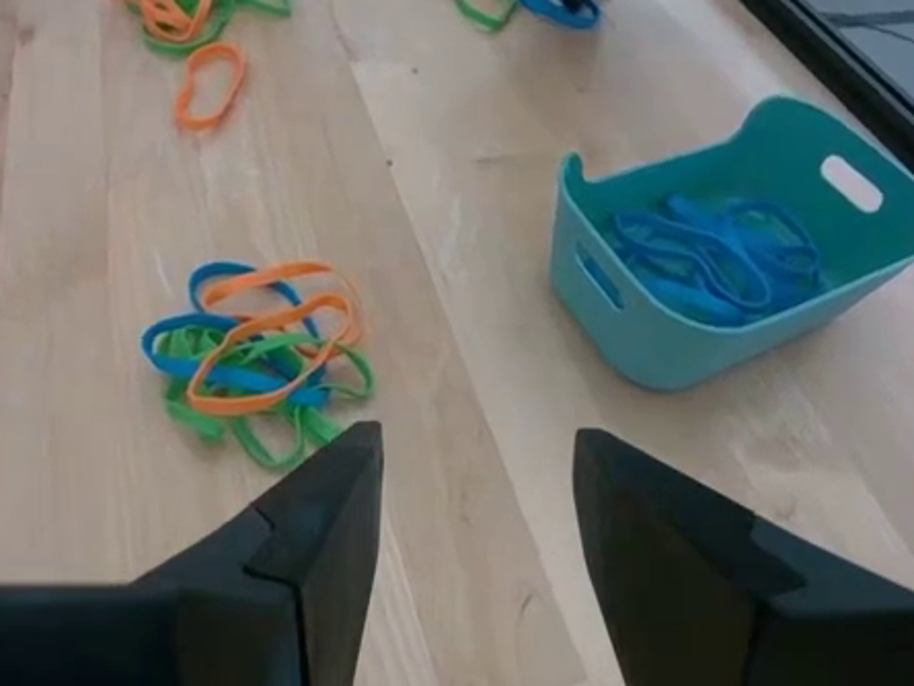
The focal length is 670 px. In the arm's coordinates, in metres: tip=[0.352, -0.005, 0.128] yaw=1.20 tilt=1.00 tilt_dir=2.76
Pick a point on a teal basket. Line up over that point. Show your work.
Teal basket: pixel (791, 157)
Spot straight below the gripper: (442, 642)
Gap right in the image ≈ 0.172 m
Gap up in the image ≈ 0.215 m
Image right, in the arm's axes = (cos(yaw), sin(yaw)) = (cos(1.20), sin(1.20)) = (0.362, 0.932)
Image up, in the arm's axes = (-sin(yaw), cos(yaw)) = (-0.932, 0.362)
Move = gap right * image right + gap up * image up = 0.172 * (0.362, 0.932) + 0.215 * (-0.932, 0.362) = (-0.138, 0.238) m
Target = tip + move = (0.352, -0.005) + (-0.138, 0.238) = (0.214, 0.233) m
Length of the move = sqrt((-0.138)^2 + 0.238^2) = 0.275 m
Lined up before moving (within 0.02 m)? 0.275 >= 0.02, so no
